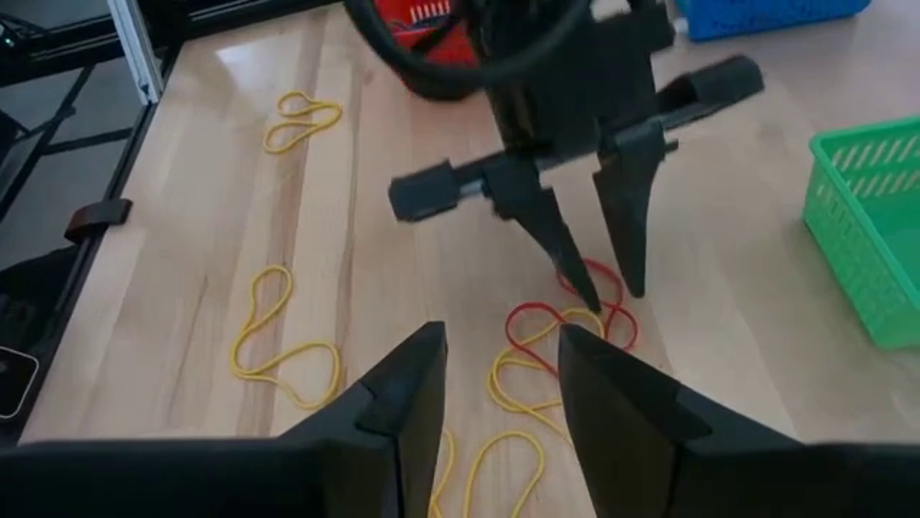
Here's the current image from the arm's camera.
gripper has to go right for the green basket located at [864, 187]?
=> yes
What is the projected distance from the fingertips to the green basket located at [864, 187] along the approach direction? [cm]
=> 16.7cm
